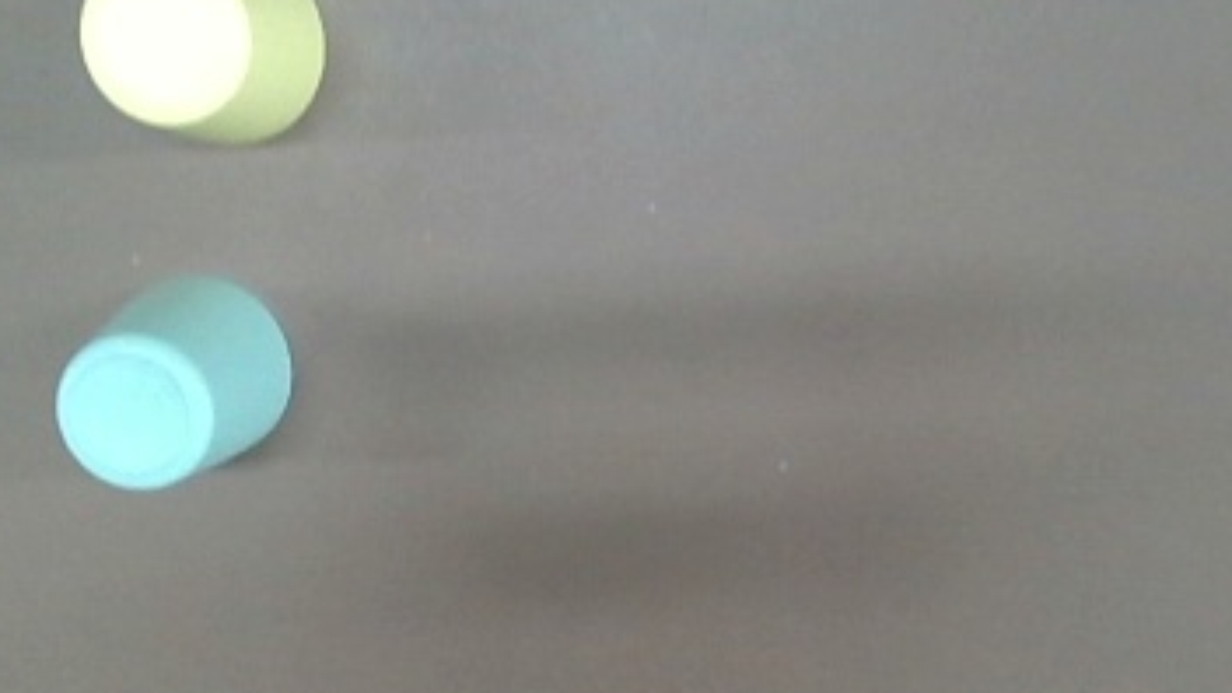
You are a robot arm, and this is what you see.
Measure the width of the light blue cup near (176,390) from the image. (in cm)

That'd be about 6.8cm.

How far away does the light blue cup near (176,390) sit from the point where this was shot? (in cm)

It's 47.1cm away.

